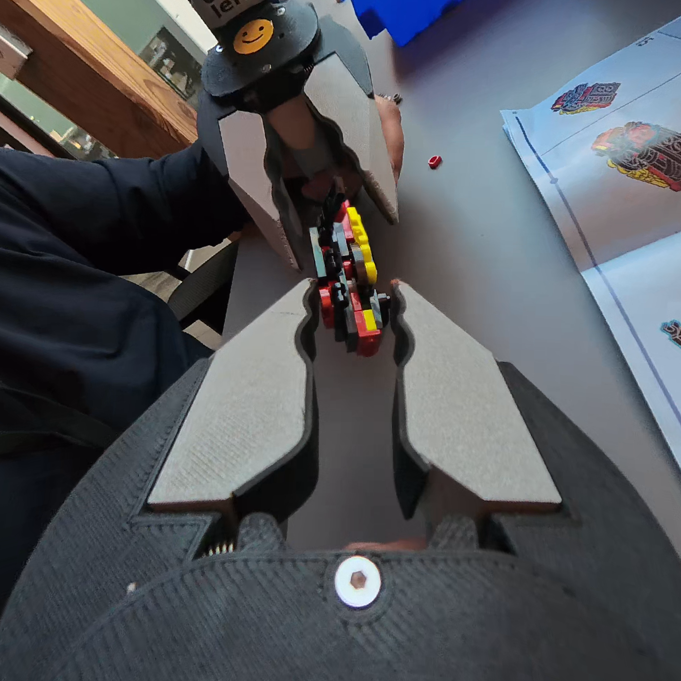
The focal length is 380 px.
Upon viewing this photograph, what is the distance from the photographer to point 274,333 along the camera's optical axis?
10.4 centimetres

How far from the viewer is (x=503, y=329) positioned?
0.172m

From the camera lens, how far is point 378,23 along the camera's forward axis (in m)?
0.350

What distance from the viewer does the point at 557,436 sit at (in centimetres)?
7.4

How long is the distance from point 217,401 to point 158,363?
32.6 centimetres

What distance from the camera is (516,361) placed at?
6.34 inches

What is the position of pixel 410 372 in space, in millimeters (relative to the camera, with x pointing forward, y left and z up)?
(90, -17, -7)

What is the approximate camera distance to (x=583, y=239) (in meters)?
0.154

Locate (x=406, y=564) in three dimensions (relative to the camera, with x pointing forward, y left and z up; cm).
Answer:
(5.3, -0.9, -3.0)

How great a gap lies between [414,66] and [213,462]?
1.296 feet

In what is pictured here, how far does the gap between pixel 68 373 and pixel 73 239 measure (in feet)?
0.534

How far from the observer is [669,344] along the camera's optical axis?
0.126m

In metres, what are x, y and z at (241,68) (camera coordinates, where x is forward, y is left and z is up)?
(0.205, 0.054, 0.152)

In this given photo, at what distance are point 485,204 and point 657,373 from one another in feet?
0.415

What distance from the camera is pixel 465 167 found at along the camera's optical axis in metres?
0.235

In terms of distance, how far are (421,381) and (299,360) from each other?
0.101 ft

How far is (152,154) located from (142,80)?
170 millimetres

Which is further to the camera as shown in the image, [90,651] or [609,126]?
[609,126]

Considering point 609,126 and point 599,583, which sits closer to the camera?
point 599,583

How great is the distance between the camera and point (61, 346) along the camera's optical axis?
32.4 cm
